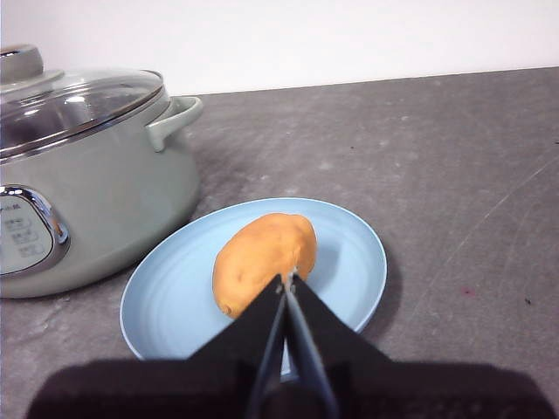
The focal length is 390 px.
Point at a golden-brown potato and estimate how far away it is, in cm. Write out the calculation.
Pixel: (265, 259)
Edge pixels: (212, 287), (313, 230)
Apparent size = sqrt((313 - 212)^2 + (287 - 230)^2) = 116 px
Real size ≈ 8.4 cm
Distance = focal length * real size / apparent size = 390 * 8.4 / 116 = 28.2 cm
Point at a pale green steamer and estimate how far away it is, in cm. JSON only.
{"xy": [96, 209], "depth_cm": 31.2}
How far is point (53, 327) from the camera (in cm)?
31.8
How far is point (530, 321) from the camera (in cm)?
25.0
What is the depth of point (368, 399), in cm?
5.3
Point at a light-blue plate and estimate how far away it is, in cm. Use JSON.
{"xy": [170, 298], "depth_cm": 31.6}
